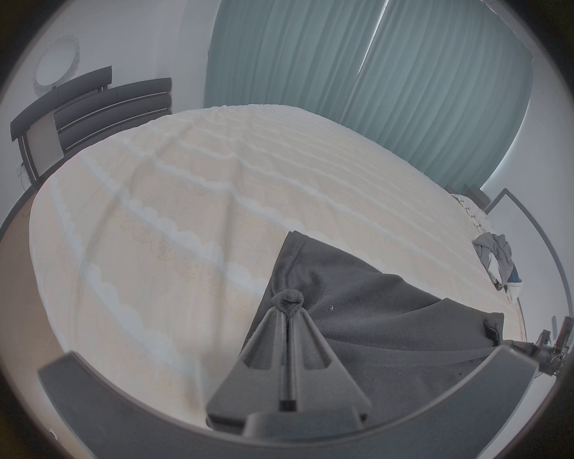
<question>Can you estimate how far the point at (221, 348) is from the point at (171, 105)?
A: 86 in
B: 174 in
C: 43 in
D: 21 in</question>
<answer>A</answer>
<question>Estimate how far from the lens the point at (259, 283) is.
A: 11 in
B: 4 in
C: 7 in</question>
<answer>B</answer>
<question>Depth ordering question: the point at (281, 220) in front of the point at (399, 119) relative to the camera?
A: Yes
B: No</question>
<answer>A</answer>
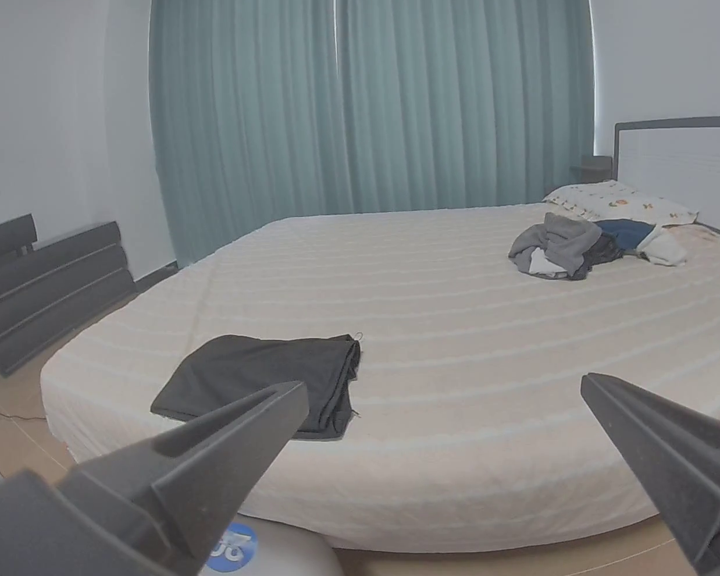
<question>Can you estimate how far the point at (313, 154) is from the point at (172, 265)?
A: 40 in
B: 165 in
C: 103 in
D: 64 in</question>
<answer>D</answer>
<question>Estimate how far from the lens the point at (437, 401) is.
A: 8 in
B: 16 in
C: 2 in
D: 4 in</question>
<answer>B</answer>
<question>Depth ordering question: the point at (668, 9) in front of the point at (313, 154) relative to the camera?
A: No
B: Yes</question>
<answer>B</answer>
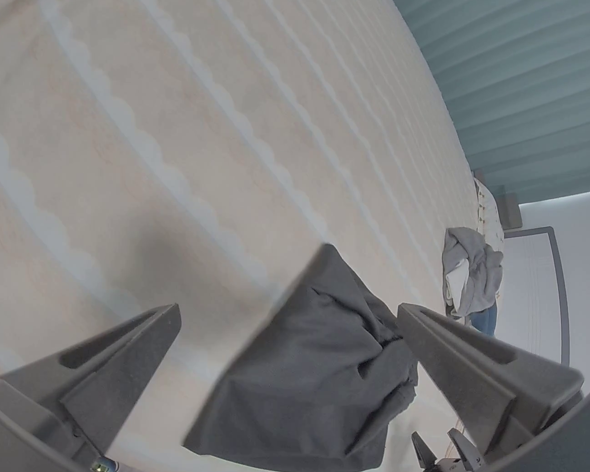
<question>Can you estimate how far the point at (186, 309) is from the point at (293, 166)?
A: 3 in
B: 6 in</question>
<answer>B</answer>
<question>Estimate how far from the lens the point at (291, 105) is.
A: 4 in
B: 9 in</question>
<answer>B</answer>
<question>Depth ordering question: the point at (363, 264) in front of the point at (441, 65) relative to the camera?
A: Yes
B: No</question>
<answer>A</answer>
